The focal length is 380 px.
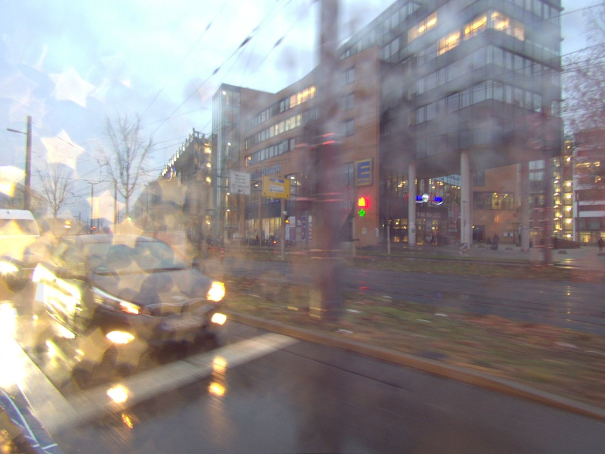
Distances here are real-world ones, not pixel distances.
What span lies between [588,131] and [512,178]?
4586 cm

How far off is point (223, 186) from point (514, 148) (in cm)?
2793

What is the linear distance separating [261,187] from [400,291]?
2803 cm

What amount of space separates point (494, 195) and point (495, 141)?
38.4 metres

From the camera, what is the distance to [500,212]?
67.6m

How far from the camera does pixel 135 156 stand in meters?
14.0

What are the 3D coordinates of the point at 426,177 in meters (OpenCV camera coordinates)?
(17.76, -6.91, 53.23)

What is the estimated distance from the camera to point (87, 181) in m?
30.3

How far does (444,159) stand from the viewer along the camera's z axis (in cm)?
4132

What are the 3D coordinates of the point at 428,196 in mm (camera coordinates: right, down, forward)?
(16306, -3816, 48189)

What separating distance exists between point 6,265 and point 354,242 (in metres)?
17.3

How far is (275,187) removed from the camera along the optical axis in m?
39.1

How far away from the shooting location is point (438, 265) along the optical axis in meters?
19.9

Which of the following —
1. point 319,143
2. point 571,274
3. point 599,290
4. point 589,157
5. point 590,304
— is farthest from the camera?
point 589,157

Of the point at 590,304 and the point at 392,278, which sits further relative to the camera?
the point at 392,278

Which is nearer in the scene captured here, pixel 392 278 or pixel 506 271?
pixel 392 278

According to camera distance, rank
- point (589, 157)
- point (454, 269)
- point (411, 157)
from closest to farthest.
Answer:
1. point (454, 269)
2. point (589, 157)
3. point (411, 157)

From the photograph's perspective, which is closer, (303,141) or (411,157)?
(303,141)

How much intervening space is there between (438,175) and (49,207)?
4474 centimetres

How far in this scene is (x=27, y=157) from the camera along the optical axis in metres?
27.8

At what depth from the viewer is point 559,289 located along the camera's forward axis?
37.2 feet

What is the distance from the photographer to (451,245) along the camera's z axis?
46.0 meters

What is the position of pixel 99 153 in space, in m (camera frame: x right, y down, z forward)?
(-7.20, -2.53, 13.74)
